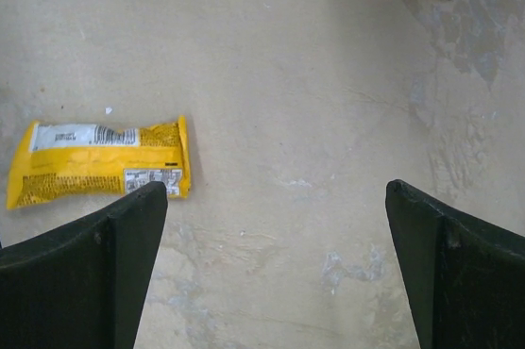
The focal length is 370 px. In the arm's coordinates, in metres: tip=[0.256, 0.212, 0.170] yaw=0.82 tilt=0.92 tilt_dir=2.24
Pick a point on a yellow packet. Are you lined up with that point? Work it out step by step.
Yellow packet: at (60, 159)
Going straight down, the gripper lands at: (242, 170)
Error right in the image: about -0.129 m
Error up in the image: about 0.011 m
Image right, in the arm's axes = (cos(yaw), sin(yaw)) = (cos(0.82), sin(0.82)) = (0.682, 0.731)
Image up, in the arm's axes = (-sin(yaw), cos(yaw)) = (-0.731, 0.682)
Move = error right * image right + error up * image up = -0.129 * (0.682, 0.731) + 0.011 * (-0.731, 0.682) = (-0.096, -0.087) m
Target = tip + move = (0.256, 0.212) + (-0.096, -0.087) = (0.160, 0.125) m
Distance to move = sqrt((-0.096)^2 + (-0.087)^2) = 0.130 m
Lined up (within 0.02 m)? 0.130 >= 0.02, so no
